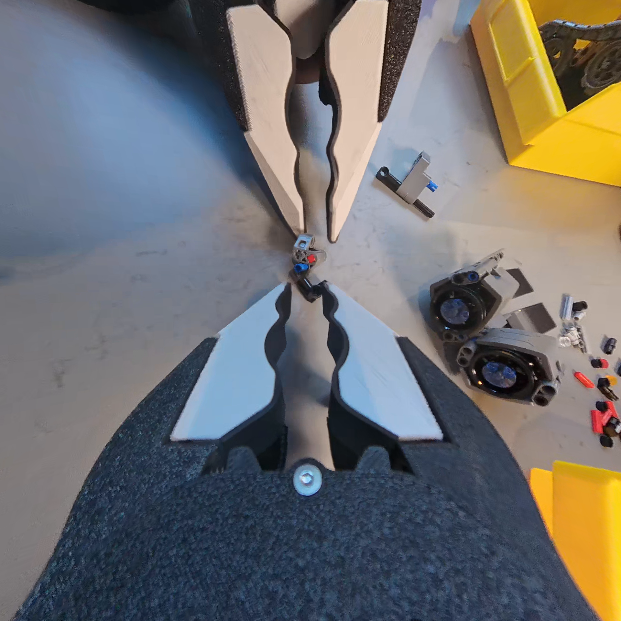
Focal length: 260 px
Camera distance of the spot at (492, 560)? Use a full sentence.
Seen from the camera, the spot at (492, 560) lies at a depth of 4.2 cm.

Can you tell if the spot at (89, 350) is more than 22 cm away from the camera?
nope

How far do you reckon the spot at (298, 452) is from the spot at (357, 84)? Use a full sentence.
The spot at (298, 452) and the spot at (357, 84) are 18.2 cm apart.

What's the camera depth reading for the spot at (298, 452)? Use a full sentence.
In camera coordinates, the spot at (298, 452) has a depth of 13.9 cm.

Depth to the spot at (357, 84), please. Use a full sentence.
The spot at (357, 84) appears at a camera distance of 11.9 cm.

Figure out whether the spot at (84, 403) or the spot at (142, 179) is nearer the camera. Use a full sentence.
The spot at (142, 179) and the spot at (84, 403) differ in depth, and the closer of them is the spot at (84, 403).

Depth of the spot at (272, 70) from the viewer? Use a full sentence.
The picture puts the spot at (272, 70) at a depth of 11.4 cm.

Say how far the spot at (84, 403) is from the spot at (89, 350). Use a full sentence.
The 3D distance between the spot at (84, 403) and the spot at (89, 350) comes to 2.4 cm.

